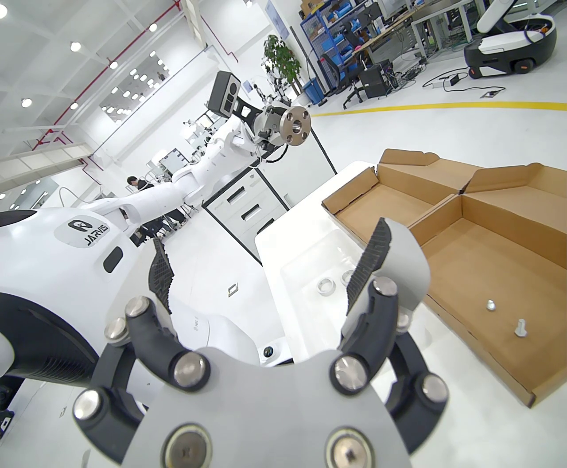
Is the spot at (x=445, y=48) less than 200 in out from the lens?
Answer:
yes
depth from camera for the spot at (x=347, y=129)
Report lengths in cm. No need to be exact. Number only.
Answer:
322
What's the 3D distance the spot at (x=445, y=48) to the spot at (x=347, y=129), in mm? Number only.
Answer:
2036
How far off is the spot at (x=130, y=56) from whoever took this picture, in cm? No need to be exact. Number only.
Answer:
468
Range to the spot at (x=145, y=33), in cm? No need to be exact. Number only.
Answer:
449
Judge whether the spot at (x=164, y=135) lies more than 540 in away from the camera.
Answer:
no
